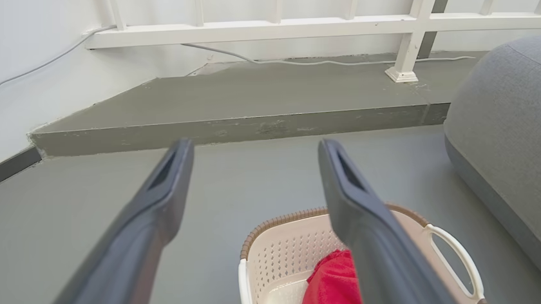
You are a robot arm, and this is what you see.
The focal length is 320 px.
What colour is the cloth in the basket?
Bright red

Nearer to camera: point column 44, row 243, or point column 104, row 9?
point column 44, row 243

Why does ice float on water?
Ice floats because it is less dense than liquid water.

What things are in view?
Gripper fingers, basket, cloth, cable, railing, floor, ledge, rounded seat-like object

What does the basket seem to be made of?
The basket seems to be made of plastic.

is point column 227, row 162 behind the basket located at column 284, row 251 depth-wise
yes

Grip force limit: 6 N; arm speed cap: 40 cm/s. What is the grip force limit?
The grip force limit is 6 N.

